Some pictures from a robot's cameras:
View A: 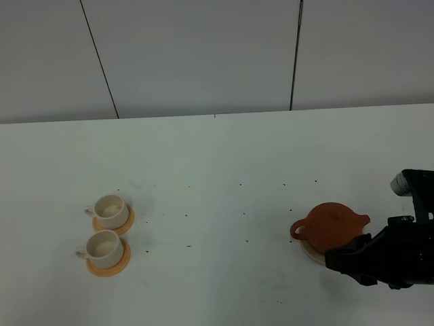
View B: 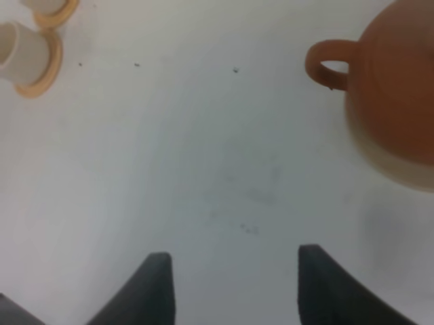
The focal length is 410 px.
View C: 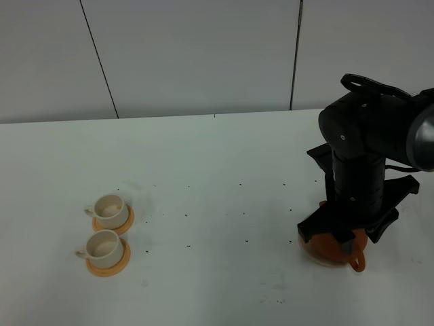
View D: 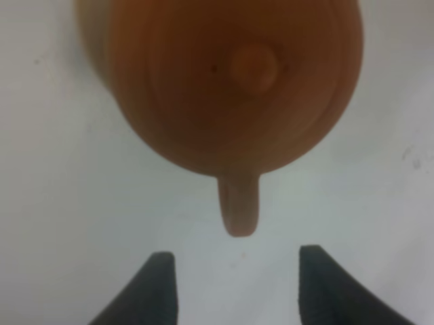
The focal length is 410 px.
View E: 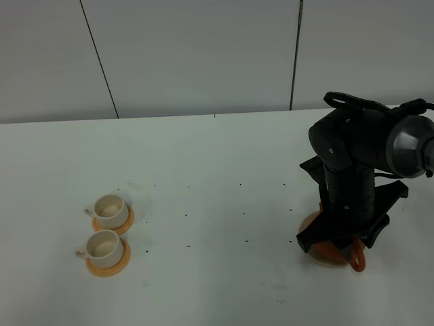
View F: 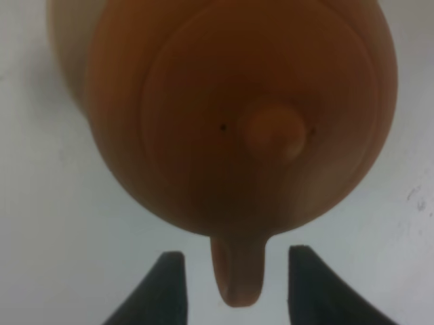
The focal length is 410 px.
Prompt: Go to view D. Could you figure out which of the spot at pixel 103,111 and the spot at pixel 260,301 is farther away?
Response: Looks like the spot at pixel 260,301.

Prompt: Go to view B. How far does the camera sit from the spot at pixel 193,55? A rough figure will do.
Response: Approximately 32 centimeters.

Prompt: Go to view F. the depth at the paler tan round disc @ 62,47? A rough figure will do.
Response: 13 centimeters.

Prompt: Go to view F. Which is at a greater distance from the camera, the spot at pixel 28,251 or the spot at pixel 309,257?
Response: The spot at pixel 28,251.

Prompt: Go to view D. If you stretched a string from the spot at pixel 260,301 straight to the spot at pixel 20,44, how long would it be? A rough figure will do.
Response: My estimate is 19 centimeters.

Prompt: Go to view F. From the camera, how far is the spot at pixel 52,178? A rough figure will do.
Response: 16 centimeters from the camera.

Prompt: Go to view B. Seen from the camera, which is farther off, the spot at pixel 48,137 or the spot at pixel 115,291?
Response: My answer is the spot at pixel 48,137.

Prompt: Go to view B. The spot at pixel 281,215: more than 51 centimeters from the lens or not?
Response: nope

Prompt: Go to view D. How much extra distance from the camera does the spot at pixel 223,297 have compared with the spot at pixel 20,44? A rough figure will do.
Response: 8 centimeters, approximately.

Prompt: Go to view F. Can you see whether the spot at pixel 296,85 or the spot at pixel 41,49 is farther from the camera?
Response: Probably the spot at pixel 41,49.

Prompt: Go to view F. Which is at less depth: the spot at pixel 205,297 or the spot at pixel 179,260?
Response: The spot at pixel 179,260 is the nearer one.

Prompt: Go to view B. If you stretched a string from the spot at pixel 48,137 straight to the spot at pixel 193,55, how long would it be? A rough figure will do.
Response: 17 centimeters or so.

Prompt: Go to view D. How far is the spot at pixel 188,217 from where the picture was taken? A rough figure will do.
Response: It's roughly 21 centimeters from the lens.

